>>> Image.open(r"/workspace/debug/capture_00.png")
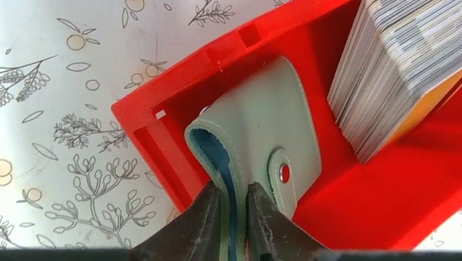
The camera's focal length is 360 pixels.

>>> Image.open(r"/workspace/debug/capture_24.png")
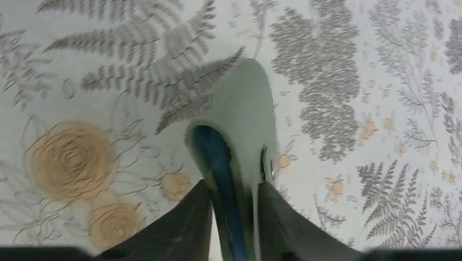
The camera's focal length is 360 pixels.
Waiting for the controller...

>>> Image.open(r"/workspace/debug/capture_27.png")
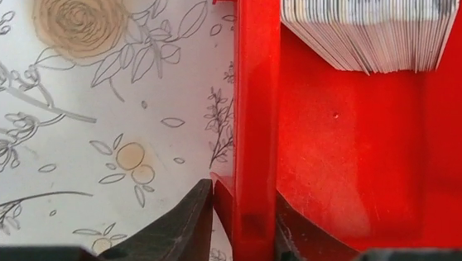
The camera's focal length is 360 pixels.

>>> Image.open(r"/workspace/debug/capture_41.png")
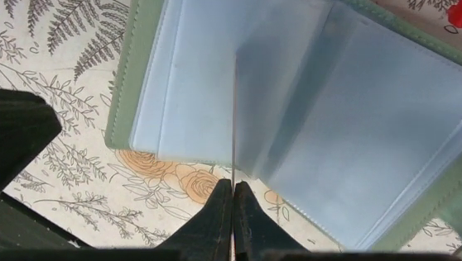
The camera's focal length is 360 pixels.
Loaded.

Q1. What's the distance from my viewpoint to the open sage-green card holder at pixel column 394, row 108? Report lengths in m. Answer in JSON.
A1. {"estimate_m": 0.140}

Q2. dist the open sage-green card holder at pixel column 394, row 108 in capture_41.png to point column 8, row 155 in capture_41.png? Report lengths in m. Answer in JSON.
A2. {"estimate_m": 0.135}

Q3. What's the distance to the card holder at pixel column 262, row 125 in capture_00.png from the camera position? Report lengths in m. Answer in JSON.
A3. {"estimate_m": 0.153}

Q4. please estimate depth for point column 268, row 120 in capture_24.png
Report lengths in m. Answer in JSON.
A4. {"estimate_m": 0.218}

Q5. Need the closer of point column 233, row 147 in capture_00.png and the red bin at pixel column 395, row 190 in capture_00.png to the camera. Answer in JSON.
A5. {"estimate": "point column 233, row 147 in capture_00.png"}

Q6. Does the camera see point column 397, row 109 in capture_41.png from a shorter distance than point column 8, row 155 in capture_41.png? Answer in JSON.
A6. {"estimate": false}

